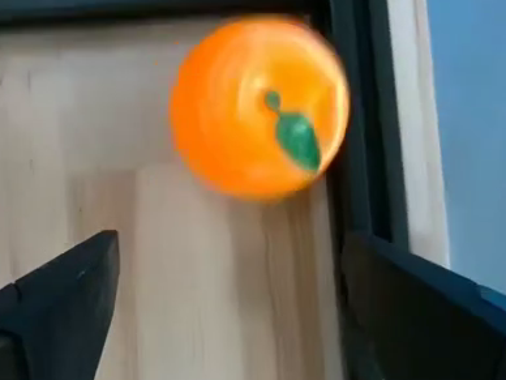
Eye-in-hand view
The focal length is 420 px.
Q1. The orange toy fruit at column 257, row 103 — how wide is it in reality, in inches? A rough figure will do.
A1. 2

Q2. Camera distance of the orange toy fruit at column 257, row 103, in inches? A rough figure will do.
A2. 4

